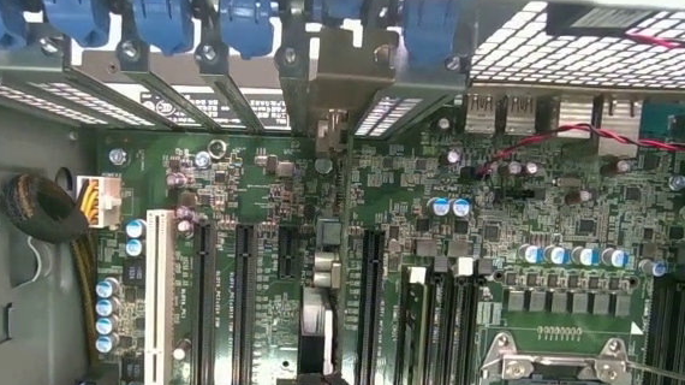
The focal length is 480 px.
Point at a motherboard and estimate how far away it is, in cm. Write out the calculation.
Location: (475, 301)
Endpoints: (98, 260), (650, 306)
Apparent span = √((650 − 98)² + (306 − 260)²) = 554 px
Real span ≈ 27.3 cm
Distance from the camera = focal length × real span ÷ apparent span = 480 × 27.3 ÷ 554 = 23.7 cm
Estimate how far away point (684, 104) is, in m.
0.204
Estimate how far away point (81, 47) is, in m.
0.120
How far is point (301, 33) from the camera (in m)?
0.116
